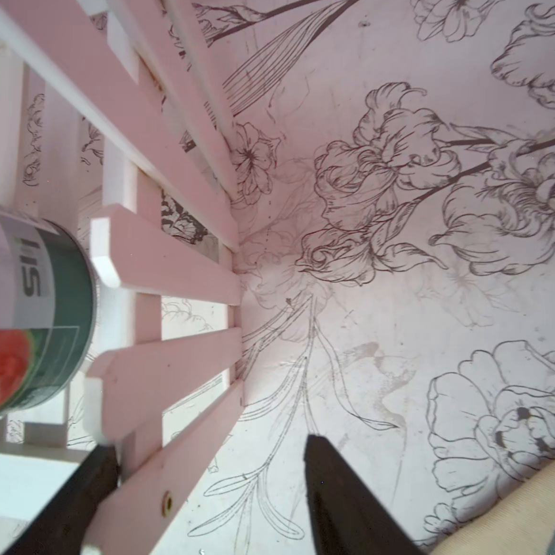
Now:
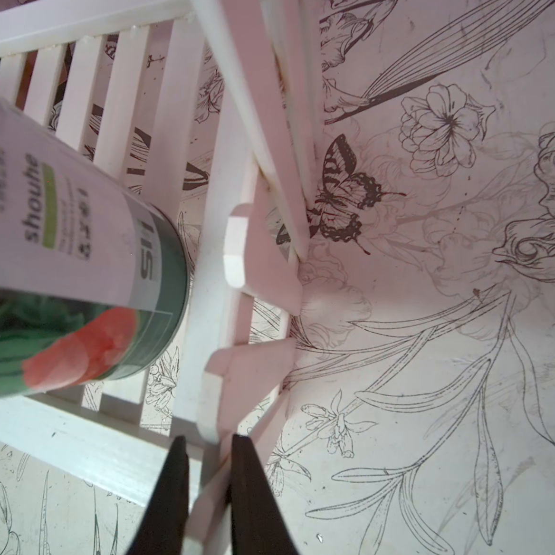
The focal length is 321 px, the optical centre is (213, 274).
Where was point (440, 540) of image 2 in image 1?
[293, 526]
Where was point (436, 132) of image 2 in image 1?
[241, 166]
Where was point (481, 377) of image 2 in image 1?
[302, 374]
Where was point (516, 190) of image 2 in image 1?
[304, 207]
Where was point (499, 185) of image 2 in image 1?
[292, 205]
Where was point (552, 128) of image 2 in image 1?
[322, 151]
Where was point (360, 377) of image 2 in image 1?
[213, 397]
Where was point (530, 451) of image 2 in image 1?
[344, 429]
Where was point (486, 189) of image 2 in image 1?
[283, 210]
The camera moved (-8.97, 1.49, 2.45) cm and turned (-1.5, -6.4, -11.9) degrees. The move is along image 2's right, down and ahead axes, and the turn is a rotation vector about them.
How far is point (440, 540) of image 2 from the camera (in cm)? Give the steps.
Match in image 1: (293, 526)
Lens distortion: small, but non-square pixels can throw off triangulation
Estimated depth ~ 18.8 cm
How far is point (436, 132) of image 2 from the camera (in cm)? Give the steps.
Match in image 1: (241, 166)
Lens distortion: small, but non-square pixels can throw off triangulation
Estimated depth ~ 22.4 cm
